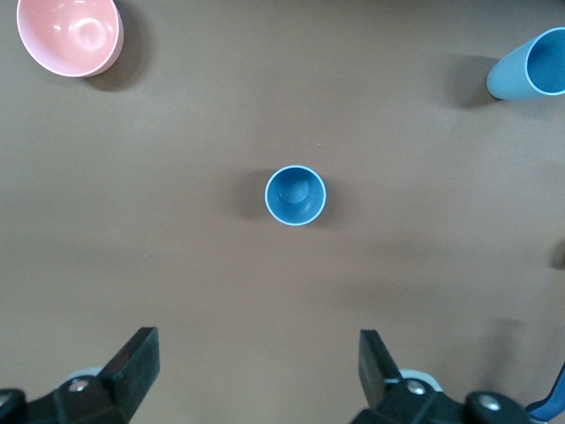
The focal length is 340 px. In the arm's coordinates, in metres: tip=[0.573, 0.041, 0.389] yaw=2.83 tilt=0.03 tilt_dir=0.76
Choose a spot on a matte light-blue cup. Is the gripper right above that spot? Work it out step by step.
Matte light-blue cup: at (295, 190)
Spot straight below the gripper: (278, 216)
Gap right in the picture ≈ 0.027 m
Gap up in the picture ≈ 0.042 m
Picture right, in the arm's axes = (cos(yaw), sin(yaw)) = (cos(2.83), sin(2.83)) = (-0.952, 0.307)
Picture up, in the arm's axes = (-sin(yaw), cos(yaw)) = (-0.307, -0.952)
Move = gap right × picture right + gap up × picture up = 0.027 × (-0.952, 0.307) + 0.042 × (-0.307, -0.952) = (-0.039, -0.032) m
New position = tip + move = (0.573, 0.041) + (-0.039, -0.032) = (0.534, 0.009) m
Length of the move = √((-0.039)² + (-0.032)²) = 0.050 m
Lined up (within 0.02 m)? 0.050 ≥ 0.02, so no
